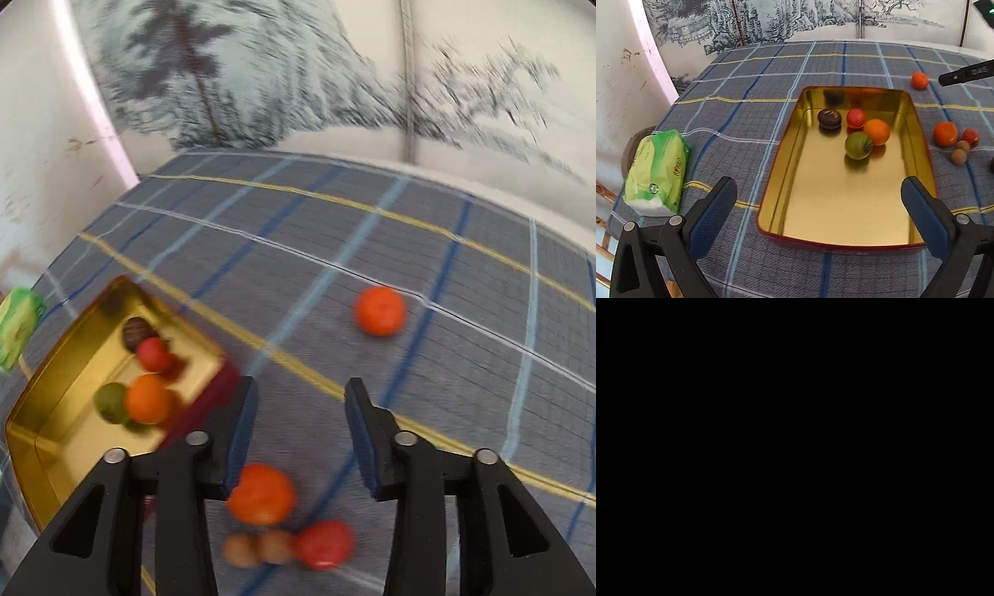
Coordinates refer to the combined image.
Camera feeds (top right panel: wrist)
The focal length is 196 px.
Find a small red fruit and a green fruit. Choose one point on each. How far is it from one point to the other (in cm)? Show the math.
Small red fruit: at (855, 117), depth ≈ 29.0 cm
Green fruit: at (858, 146), depth ≈ 24.3 cm
Gap across the image ≈ 3.7 cm
Depth gap = 29.0 - 24.3 = 4.7 cm
Distance = √(gap across the image² + depth gap²) = √(3.7² + 4.7²) = 6.0 cm
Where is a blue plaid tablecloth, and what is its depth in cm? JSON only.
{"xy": [745, 135], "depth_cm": 31.6}
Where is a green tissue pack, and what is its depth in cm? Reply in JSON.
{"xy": [658, 169], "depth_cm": 19.8}
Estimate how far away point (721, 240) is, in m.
0.180
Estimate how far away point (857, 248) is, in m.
0.137
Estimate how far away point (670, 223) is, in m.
0.056
